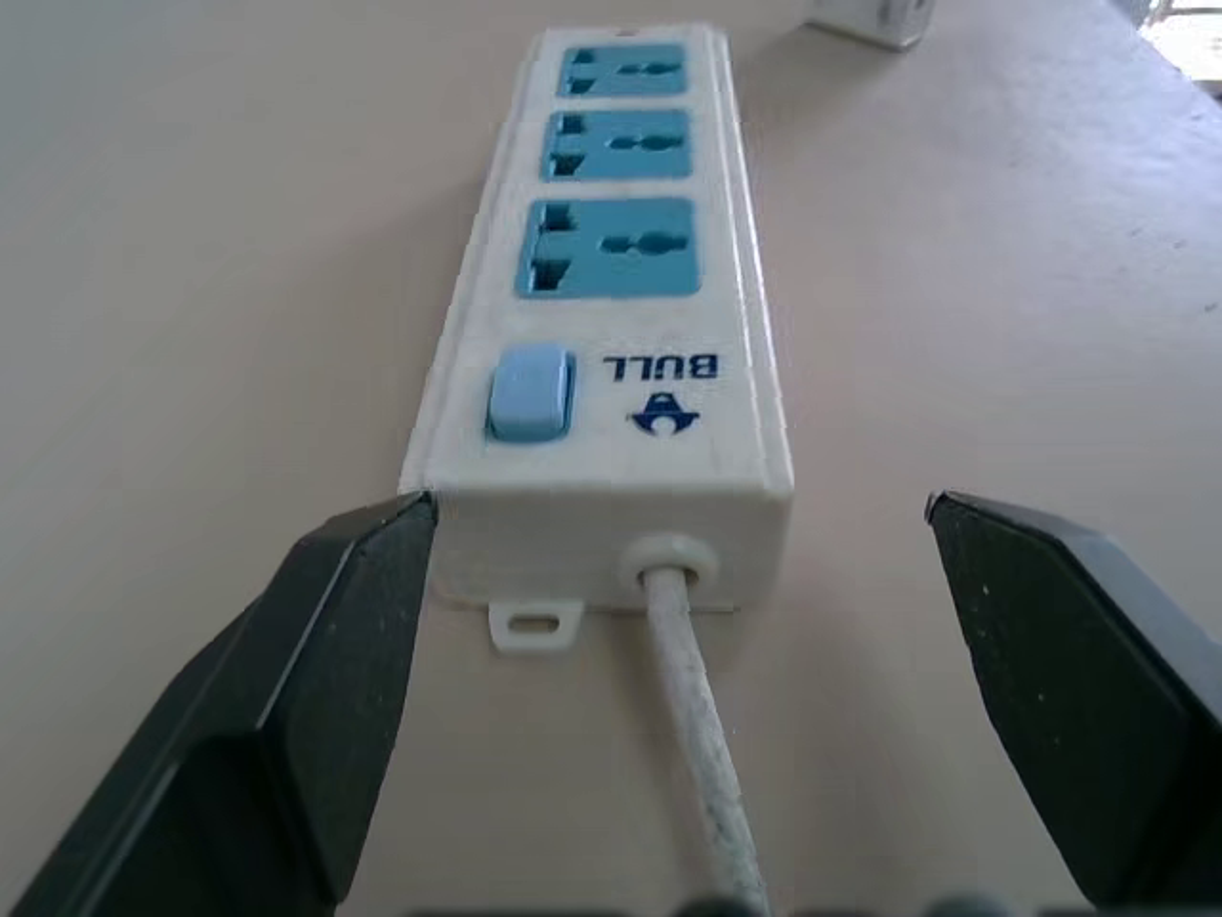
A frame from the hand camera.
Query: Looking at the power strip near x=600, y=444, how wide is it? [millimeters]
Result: 57 mm.
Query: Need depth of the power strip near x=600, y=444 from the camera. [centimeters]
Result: 11.2 cm.
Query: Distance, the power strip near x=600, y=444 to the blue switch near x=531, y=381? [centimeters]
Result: 1.5 cm.
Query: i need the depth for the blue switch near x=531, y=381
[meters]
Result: 0.116 m.
